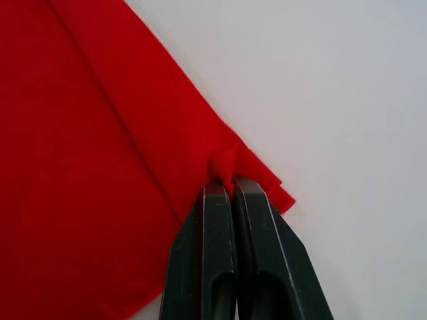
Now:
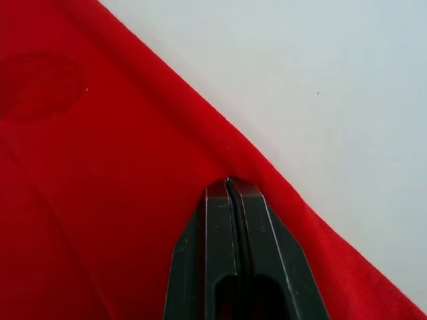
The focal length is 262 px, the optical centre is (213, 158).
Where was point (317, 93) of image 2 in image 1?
[225, 22]
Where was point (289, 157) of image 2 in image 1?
[187, 54]
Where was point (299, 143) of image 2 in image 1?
[198, 48]
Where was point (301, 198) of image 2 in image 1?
[186, 74]
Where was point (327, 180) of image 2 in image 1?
[212, 68]
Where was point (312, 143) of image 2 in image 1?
[209, 49]
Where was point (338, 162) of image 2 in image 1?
[226, 60]
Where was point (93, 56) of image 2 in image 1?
out of view
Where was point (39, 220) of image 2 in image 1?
out of view
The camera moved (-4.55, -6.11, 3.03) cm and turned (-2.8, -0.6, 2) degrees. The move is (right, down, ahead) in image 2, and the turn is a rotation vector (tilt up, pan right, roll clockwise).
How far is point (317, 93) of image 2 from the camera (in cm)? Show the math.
In image 1: (225, 22)
Lens distortion: small
Corrected for the turn = (225, 22) rotated by (2.8, 0.6, -2) degrees = (223, 5)
Shift in x = 223 − 317 = -94 px
Pixels from centre = 223 − 213 = 10 px
Depth = (focal length × move right − pixels from centre × move ahead) / shift = (262 × (-4.55) − 10 × 3.03) / (-94) = (-1192.1 − 30.3) / (-94) = -1222.4 / (-94) = 13.0 cm
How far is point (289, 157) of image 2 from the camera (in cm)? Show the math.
In image 1: (187, 54)
Lens distortion: small
Corrected for the turn = (187, 54) rotated by (2.8, 0.6, -2) degrees = (185, 40)
Shift in y = 40 − 157 = -117 px
Pixels from centre = 40 − 158 = -118 px
Depth = (focal length × move down − pixels from centre × move ahead) / shift = (262 × (-6.11) − (-118) × 3.03) / (-117) = (-1600.82 − (-357.54)) / (-117) = -1243.28 / (-117) = 10.6 cm
